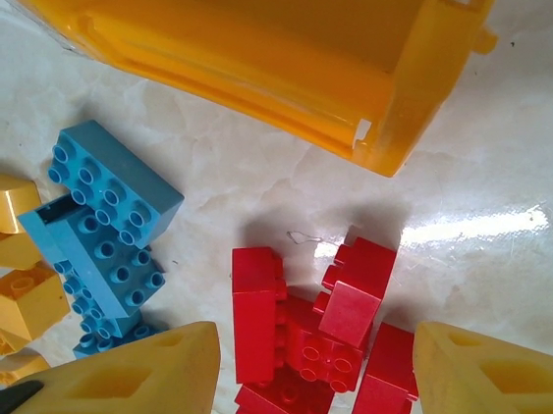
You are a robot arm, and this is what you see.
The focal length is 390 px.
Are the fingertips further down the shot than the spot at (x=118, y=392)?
No.
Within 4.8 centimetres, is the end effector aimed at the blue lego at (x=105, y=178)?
No
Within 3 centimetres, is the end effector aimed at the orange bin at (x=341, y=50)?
No
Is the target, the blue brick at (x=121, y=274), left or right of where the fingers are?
It's left for the blue brick at (x=121, y=274).
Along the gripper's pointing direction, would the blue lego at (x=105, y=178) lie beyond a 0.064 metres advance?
Yes
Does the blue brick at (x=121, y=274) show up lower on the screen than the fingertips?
No.
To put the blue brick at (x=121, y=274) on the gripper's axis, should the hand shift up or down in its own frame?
Move the gripper down.
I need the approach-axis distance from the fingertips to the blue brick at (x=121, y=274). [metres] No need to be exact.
Close to 0.10 metres.
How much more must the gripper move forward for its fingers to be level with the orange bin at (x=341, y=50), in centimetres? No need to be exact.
About 8 centimetres, forward only.
